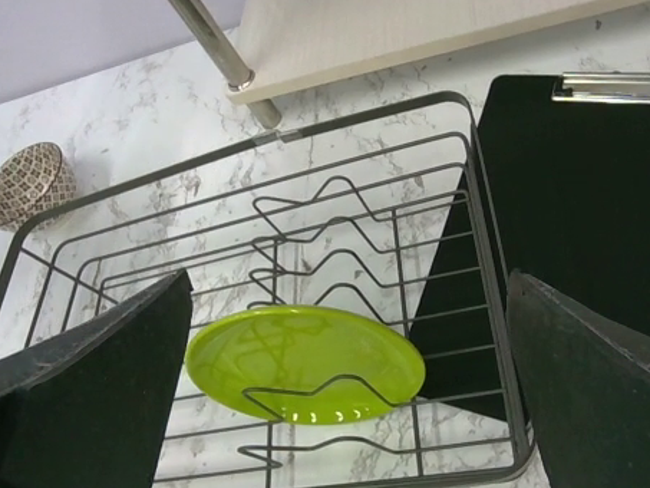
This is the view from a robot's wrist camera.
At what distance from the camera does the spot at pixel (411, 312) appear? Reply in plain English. The spot at pixel (411, 312) lies at roughly 43.8 cm from the camera.
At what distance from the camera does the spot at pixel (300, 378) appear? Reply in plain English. The spot at pixel (300, 378) lies at roughly 36.1 cm from the camera.
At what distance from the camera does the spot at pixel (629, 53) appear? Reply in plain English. The spot at pixel (629, 53) lies at roughly 47.1 cm from the camera.
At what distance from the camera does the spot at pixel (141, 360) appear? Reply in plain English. The spot at pixel (141, 360) lies at roughly 11.9 cm from the camera.
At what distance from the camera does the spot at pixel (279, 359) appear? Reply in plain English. The spot at pixel (279, 359) lies at roughly 34.8 cm from the camera.
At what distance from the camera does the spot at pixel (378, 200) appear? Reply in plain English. The spot at pixel (378, 200) lies at roughly 50.5 cm from the camera.
